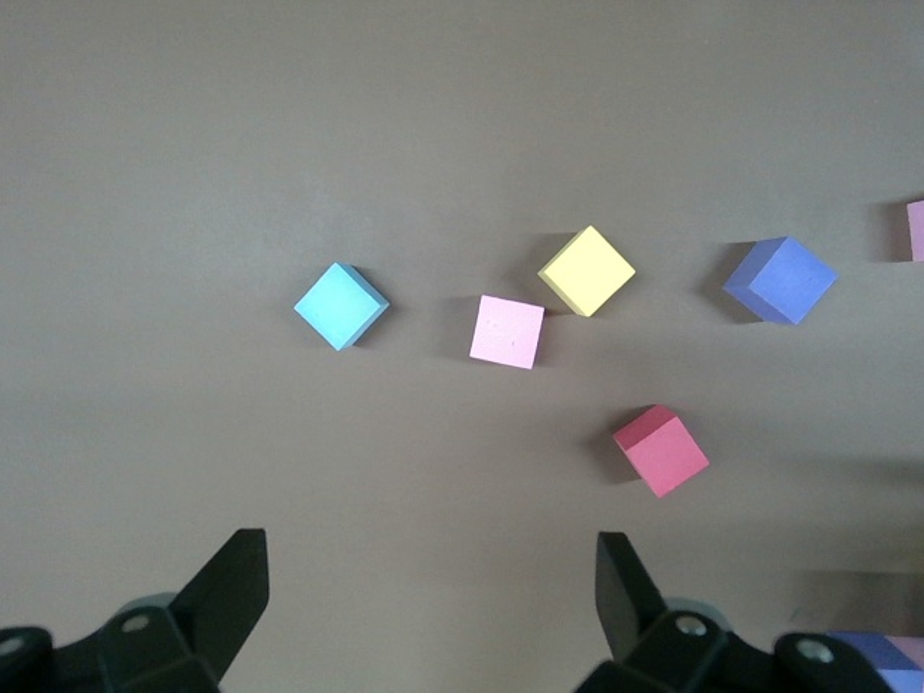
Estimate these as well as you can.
I need the approach-axis distance from the fingertips to the pink block at x=508, y=325.
(A) 10.0 inches
(B) 14.6 inches
B
How far does the yellow block at x=588, y=270 sit from the gripper fingertips?
(A) 33.4 inches
(B) 15.7 inches
B
Find the left/right offset of the red-pink block at x=659, y=446 relative to the tips of the gripper.
(A) 7.7 inches left
(B) 7.7 inches right
B
Distance and direction, both horizontal and vertical, from the gripper's aim to the pink block at x=508, y=325?
(A) 1.9 inches left / 2.2 inches down
(B) 1.9 inches right / 2.2 inches up
(C) 1.9 inches right / 2.2 inches down
(D) 1.9 inches left / 2.2 inches up
B
If the end effector travels 30 inches straight along where it's pointed, does it stop short of the red-pink block at x=659, y=446?
(A) Yes
(B) No
B
